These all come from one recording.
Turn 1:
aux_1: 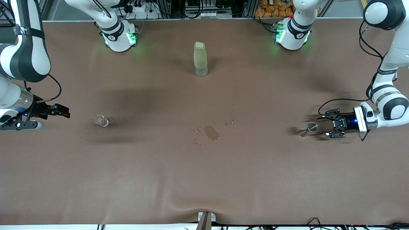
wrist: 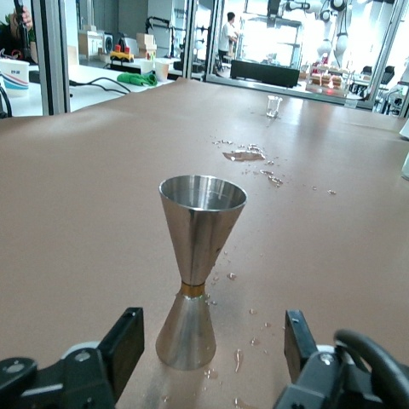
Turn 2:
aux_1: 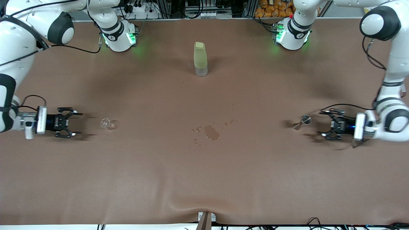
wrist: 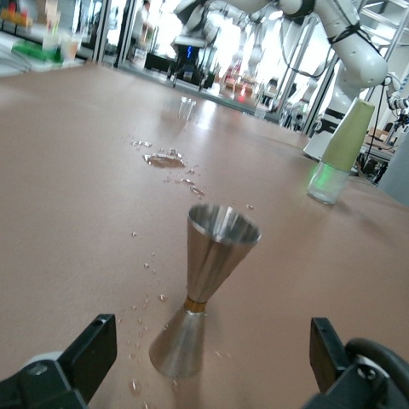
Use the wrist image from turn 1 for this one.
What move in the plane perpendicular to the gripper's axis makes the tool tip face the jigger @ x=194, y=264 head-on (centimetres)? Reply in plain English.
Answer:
You'd go 1.2 cm left and 3.0 cm up.
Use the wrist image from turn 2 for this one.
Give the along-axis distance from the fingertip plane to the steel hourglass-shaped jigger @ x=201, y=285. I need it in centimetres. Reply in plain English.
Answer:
4.6 cm in the pointing direction.
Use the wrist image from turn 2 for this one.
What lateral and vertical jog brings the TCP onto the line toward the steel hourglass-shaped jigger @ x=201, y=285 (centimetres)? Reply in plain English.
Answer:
The move is 1.0 cm left and 0.9 cm up.
